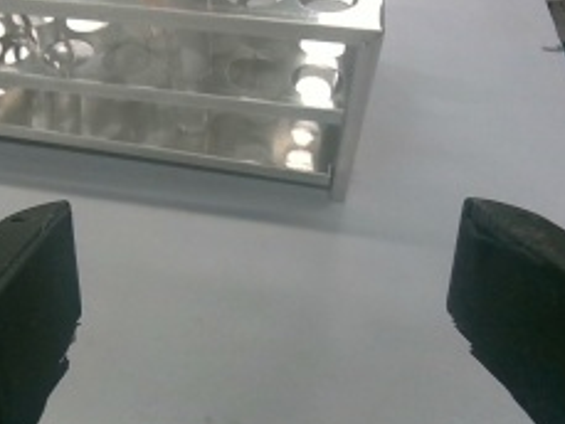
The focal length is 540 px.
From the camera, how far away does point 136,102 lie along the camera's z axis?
20.6 centimetres

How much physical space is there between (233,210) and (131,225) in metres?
0.039

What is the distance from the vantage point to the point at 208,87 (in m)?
0.183

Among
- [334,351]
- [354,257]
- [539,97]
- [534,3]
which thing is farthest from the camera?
[534,3]

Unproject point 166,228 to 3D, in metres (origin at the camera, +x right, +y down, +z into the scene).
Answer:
(-0.044, 0.006, 0.201)

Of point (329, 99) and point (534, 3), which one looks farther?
point (534, 3)

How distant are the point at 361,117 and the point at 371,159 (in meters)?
0.050

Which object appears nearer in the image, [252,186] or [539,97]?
[252,186]

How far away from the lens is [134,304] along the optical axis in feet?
0.585

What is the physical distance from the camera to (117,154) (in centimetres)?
22.2

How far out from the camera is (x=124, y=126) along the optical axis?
20.4cm

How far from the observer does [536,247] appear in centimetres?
8.5

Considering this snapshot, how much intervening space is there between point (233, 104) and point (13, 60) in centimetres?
8.1

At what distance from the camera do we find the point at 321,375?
0.549 feet

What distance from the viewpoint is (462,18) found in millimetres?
309

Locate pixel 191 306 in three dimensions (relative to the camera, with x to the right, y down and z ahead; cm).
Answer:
(-3.1, 3.2, 17.9)
